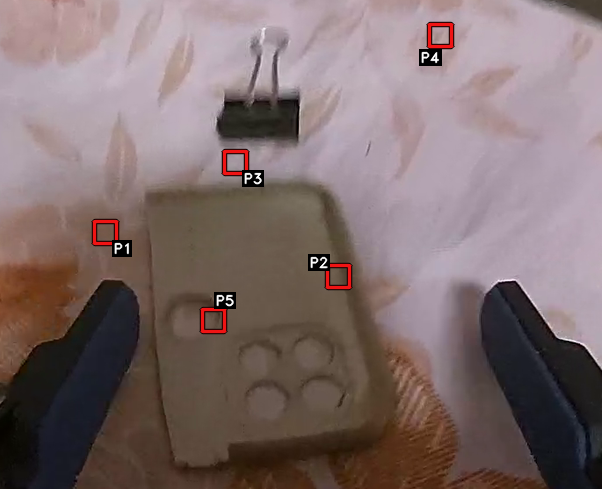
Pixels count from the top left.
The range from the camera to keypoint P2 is 5 inches.
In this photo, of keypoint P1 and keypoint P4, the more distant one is keypoint P4.
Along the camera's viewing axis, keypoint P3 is 6 inches out.
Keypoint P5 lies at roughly 5 inches from the camera.
